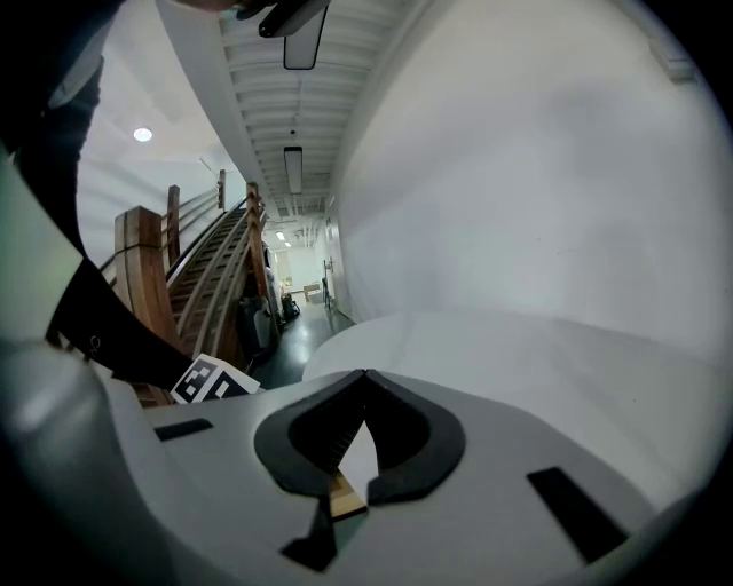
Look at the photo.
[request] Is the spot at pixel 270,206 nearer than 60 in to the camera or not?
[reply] No
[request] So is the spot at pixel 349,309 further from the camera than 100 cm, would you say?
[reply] Yes
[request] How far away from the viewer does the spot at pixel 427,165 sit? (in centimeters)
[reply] 65.9 cm
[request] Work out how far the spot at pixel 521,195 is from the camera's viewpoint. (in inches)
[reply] 14.1 in
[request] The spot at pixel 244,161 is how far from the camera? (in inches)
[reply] 53.8 in
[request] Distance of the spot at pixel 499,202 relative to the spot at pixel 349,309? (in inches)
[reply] 90.0 in
